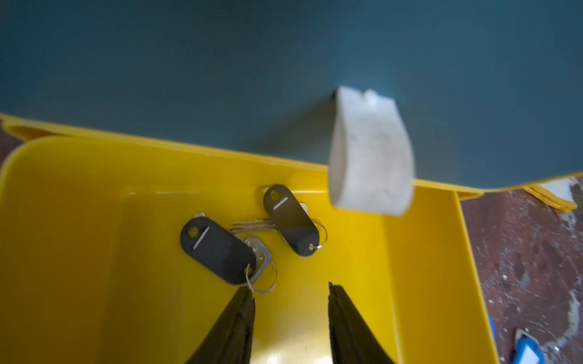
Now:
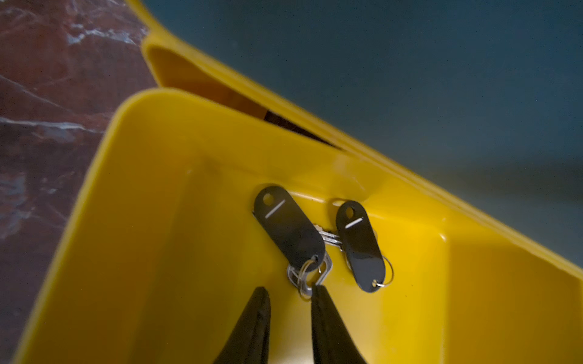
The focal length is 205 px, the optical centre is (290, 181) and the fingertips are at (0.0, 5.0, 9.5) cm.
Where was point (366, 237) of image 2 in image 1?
[294, 212]
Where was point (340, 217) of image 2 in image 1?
[267, 202]
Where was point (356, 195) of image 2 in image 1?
[279, 178]
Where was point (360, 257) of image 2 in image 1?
[294, 231]
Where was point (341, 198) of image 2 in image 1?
[267, 184]
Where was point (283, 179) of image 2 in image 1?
[210, 184]
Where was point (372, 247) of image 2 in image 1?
[302, 219]
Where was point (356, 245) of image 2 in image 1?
[288, 222]
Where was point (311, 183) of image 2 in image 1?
[237, 180]
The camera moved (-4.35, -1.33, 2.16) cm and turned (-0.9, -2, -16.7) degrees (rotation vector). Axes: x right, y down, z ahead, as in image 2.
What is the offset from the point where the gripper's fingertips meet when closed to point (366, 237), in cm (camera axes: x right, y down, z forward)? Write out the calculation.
In image 1: (294, 212)
Lens distortion: small
With the camera's turn undone = (294, 212) rotated by (0.9, 2, 16.7) degrees = (292, 210)
Disparity in x = 292 - 366 = -74 px
Pixels from centre = 292 - 290 = 2 px
Depth = (focal length * move right - pixels from centre * move ahead) / disparity = (205 * (-4.35) - 2 * 2.16) / (-74) = (-891.75 - 4.32) / (-74) = -896.07 / (-74) = 12.1 cm
Right of the camera: about 4.5 cm
Down from the camera: about 3.1 cm
Offset = (right, down, depth) - fingertips = (4.5, 3.1, 12.1) - (0.0, 5.0, 9.5) = (4.5, -1.9, 2.6) cm
Is that point where the fingertips would close? no
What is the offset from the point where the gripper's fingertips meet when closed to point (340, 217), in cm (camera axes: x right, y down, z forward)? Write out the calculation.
In image 1: (267, 202)
Lens distortion: small
With the camera's turn undone = (267, 202) rotated by (0.9, 2, 16.7) degrees = (270, 192)
Disparity in x = 270 - 340 = -70 px
Pixels from centre = 270 - 290 = -20 px
Depth = (focal length * move right - pixels from centre * move ahead) / disparity = (205 * (-4.35) - (-20) * 2.16) / (-70) = (-891.75 - (-43.2)) / (-70) = -848.55 / (-70) = 12.1 cm
Right of the camera = (x - centre x) * depth / focal length = (340 - 290) * 12.1 / 205 = 3.0 cm
Down from the camera = (y - centre y) * depth / focal length = (217 - 181) * 12.1 / 205 = 2.1 cm
Offset = (right, down, depth) - fingertips = (3.0, 2.1, 12.1) - (0.0, 5.0, 9.5) = (3.0, -2.9, 2.6) cm
Is that point where the fingertips would close? no
